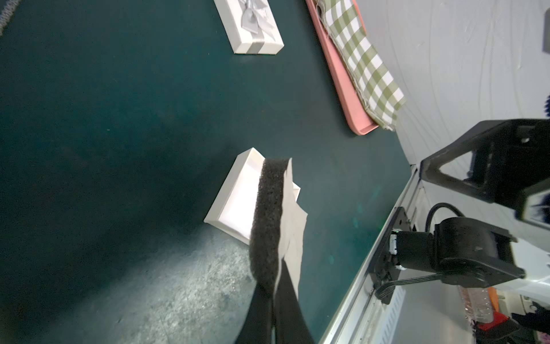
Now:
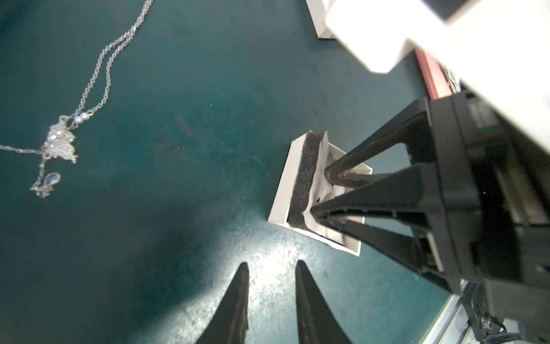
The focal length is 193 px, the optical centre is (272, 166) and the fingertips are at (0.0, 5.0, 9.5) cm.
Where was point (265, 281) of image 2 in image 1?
[184, 301]
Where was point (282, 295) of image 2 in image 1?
[203, 310]
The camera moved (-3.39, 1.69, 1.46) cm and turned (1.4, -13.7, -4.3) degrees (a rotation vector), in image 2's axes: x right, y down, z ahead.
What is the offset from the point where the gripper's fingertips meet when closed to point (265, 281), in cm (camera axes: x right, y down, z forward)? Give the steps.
In image 1: (184, 301)
Lens distortion: small
Without the rotation = (184, 301) rotated by (-1.4, 13.7, 4.3) degrees = (225, 292)
Parallax in x = 225 - 265 = -40 px
Pixels from centre = 225 - 272 = -47 px
Depth = (focal length · move right - pixels from centre · move ahead) / parallax = (193 · (-3.39) - (-47) · 1.46) / (-40) = (-654.27 - (-68.62)) / (-40) = -585.65 / (-40) = 14.6 cm
Right of the camera ≈ -0.6 cm
Down from the camera ≈ 8.2 cm
From the fingertips = (right, down, depth) - fingertips = (-0.6, 8.2, 14.6) - (0.0, 5.0, 9.5) = (-0.6, 3.2, 5.1) cm
Would closing now pinch that exact spot? no
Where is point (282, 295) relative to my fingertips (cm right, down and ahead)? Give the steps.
In image 1: (203, 310)
Lens distortion: small
Without the rotation = (203, 310) rotated by (-1.4, 13.7, 4.3) degrees = (241, 305)
Parallax in x = 241 - 282 = -41 px
Pixels from centre = 241 - 272 = -31 px
Depth = (focal length · move right - pixels from centre · move ahead) / parallax = (193 · (-3.39) - (-31) · 1.46) / (-41) = (-654.27 - (-45.26)) / (-41) = -609.01 / (-41) = 14.9 cm
Right of the camera ≈ 0.8 cm
Down from the camera ≈ 9.4 cm
From the fingertips = (right, down, depth) - fingertips = (0.8, 9.4, 14.9) - (0.0, 5.0, 9.5) = (0.8, 4.4, 5.4) cm
Would closing now pinch that exact spot? no
